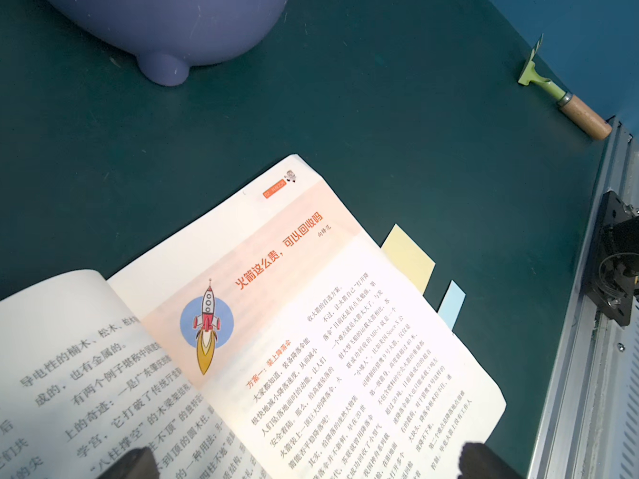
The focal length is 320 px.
Which thirds line would the light blue sticky note at (x=449, y=309) have to cross the centre of the frame to reach: right or left?
left

Which side of the light blue sticky note at (x=449, y=309) needs a block so the exposed inner page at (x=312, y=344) can't slide sideways into it, right or left, from the camera's view?
left

If a level laser beam moves upward across the image from its bottom, which of the yellow sticky note at (x=401, y=249) or the book does it cross first?
the book

In a mirror-image copy of this picture, where would the book be relative to the yellow sticky note at (x=401, y=249): right or left?
right

On a slide of this picture viewed from its printed side, which way from the yellow sticky note at (x=401, y=249) is the book, left or right?
left

Picture a shutter sliding up over the image from the bottom. Which gets covered first: the book or the yellow sticky note at (x=401, y=249)?
the book

